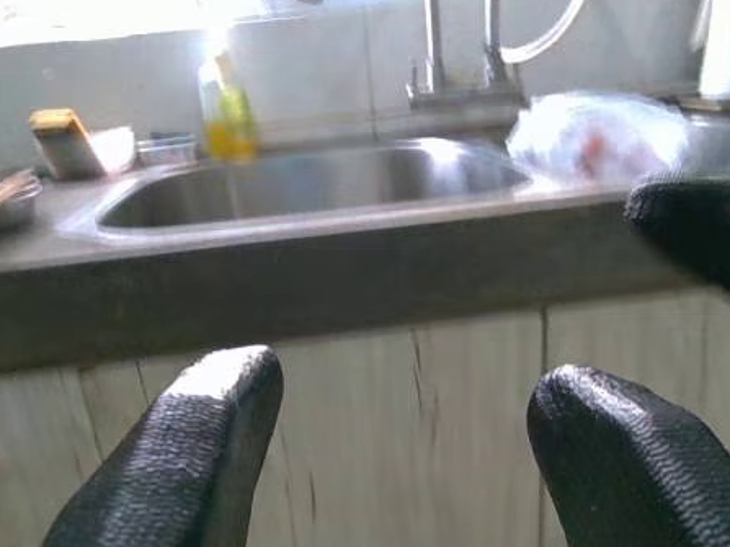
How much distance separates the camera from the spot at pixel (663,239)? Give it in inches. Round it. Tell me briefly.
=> About 6 inches.
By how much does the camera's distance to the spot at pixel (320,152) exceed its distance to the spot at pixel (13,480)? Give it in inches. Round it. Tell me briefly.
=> Estimated 16 inches.
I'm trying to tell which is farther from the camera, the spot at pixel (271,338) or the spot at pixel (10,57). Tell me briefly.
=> The spot at pixel (10,57) sits farther back.
